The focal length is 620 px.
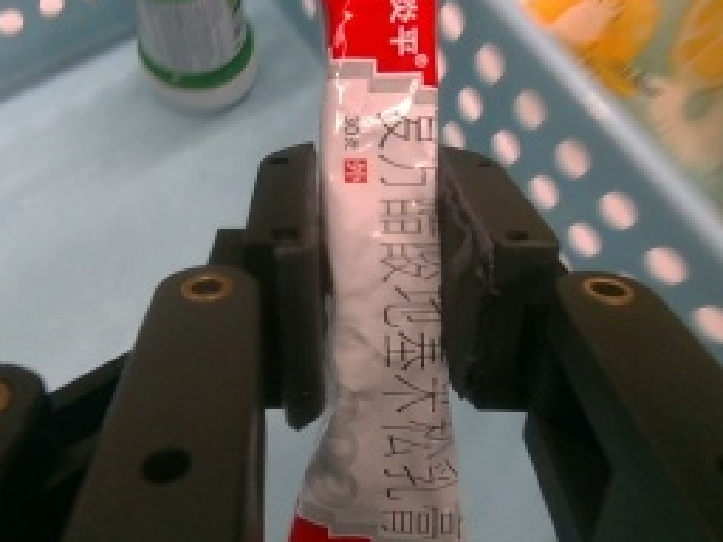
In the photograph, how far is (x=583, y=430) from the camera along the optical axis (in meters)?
0.082

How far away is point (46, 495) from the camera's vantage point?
6.4 centimetres

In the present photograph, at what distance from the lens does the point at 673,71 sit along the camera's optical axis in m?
0.192

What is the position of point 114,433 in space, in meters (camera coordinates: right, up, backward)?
(-0.023, -0.015, -0.057)

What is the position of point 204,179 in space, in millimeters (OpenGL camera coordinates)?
(-53, 31, -203)

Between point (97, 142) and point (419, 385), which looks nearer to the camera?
point (419, 385)

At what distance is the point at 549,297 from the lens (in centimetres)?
8.5

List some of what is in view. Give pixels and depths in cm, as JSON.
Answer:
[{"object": "slim red-and-white sachet", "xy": [377, 342], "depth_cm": 9.5}]

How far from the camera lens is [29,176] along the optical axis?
199mm

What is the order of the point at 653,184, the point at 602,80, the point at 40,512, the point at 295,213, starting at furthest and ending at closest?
the point at 602,80 > the point at 653,184 > the point at 295,213 > the point at 40,512

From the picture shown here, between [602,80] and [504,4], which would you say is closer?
[504,4]

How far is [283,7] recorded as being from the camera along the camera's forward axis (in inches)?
8.82

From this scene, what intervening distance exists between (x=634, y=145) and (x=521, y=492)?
103mm

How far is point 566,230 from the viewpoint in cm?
15.2

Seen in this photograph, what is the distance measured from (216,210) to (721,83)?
165mm

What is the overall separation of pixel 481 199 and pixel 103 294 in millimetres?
138

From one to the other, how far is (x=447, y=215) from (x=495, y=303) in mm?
17

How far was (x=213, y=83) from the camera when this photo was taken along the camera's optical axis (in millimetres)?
199
